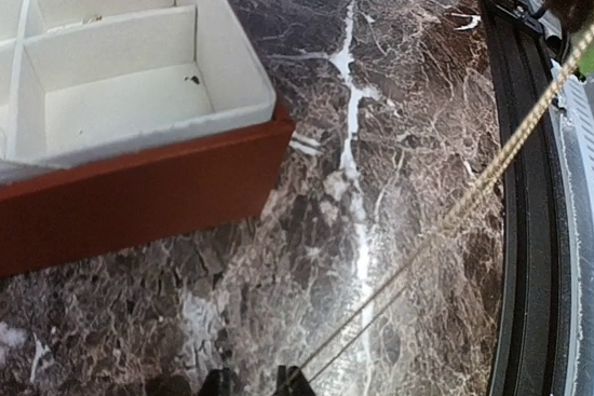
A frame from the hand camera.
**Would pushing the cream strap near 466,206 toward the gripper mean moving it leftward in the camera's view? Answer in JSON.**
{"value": "yes"}

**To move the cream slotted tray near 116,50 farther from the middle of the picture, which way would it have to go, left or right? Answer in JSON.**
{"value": "left"}

